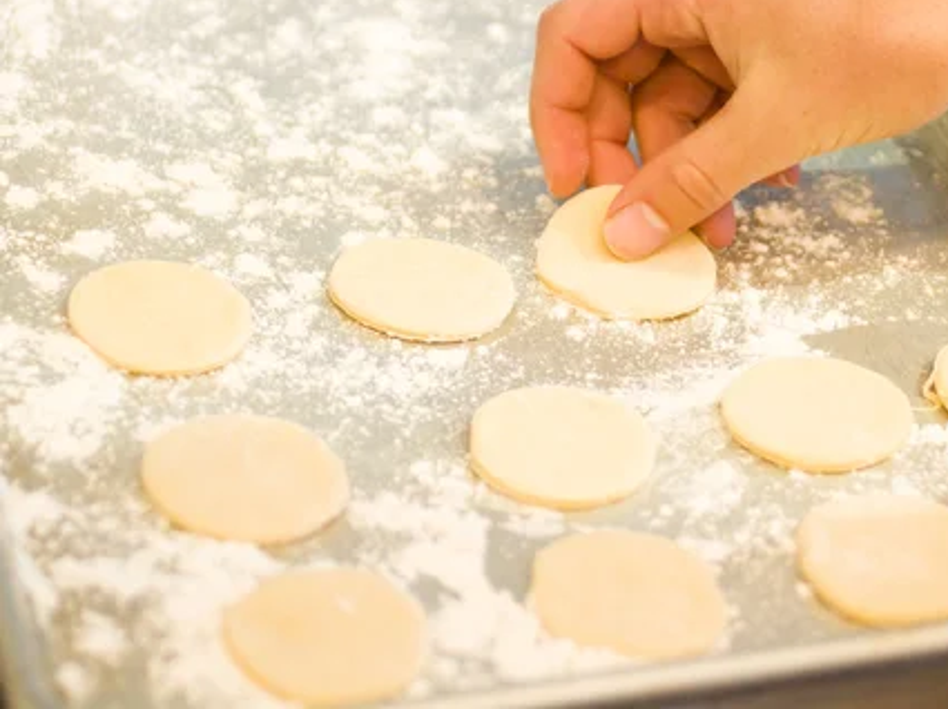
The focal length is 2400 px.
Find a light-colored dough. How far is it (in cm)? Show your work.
Location: (244, 478)
Edge pixels: (141, 467), (346, 489)
Span in the image = √((346 - 141)² + (489 - 467)²) = 206 px
Actual span ≈ 6.0 cm
Distance from the camera = focal length × actual span / span in the image = 2400 × 6.0 / 206 = 69.9 cm
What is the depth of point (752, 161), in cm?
77.2
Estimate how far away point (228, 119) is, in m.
0.850
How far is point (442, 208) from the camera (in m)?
0.831
